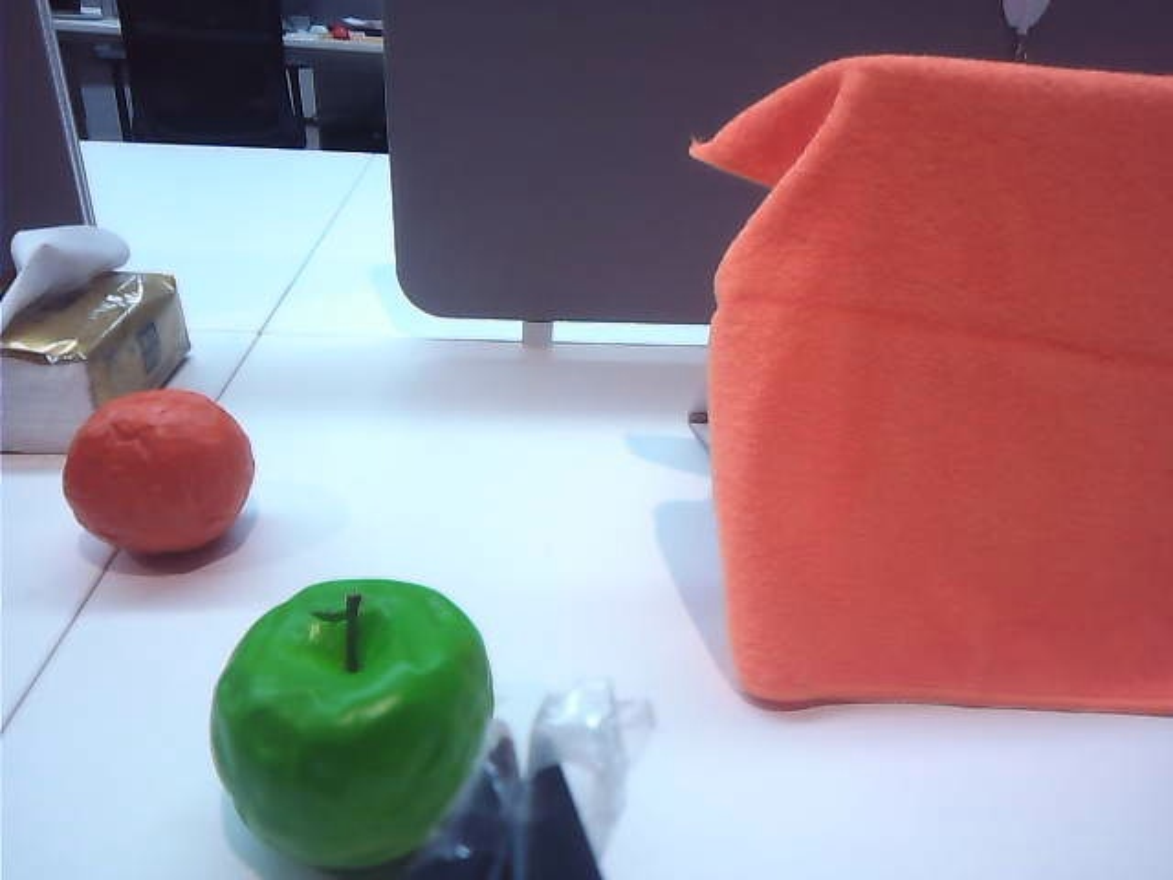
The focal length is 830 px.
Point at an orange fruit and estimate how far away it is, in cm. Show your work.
Position in the image: (158, 470)
Opposite edges: (158, 389), (158, 554)
Apparent size = 554 - 389 = 165 px
Real size ≈ 7.0 cm
Distance from the camera = focal length × real size / apparent size = 830 × 7.0 / 165 = 35.2 cm
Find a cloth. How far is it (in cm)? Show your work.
Position in the image: (953, 422)
Opposite edges: (931, 57), (931, 703)
Apparent size = 703 - 57 = 646 px
Real size ≈ 24.2 cm
Distance from the camera = focal length × real size / apparent size = 830 × 24.2 / 646 = 31.1 cm
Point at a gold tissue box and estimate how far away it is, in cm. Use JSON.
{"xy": [92, 338], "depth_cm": 43.9}
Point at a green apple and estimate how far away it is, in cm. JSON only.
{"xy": [350, 725], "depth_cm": 21.6}
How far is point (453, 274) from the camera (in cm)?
59.1
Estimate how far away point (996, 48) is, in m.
0.56
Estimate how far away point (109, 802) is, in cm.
26.7
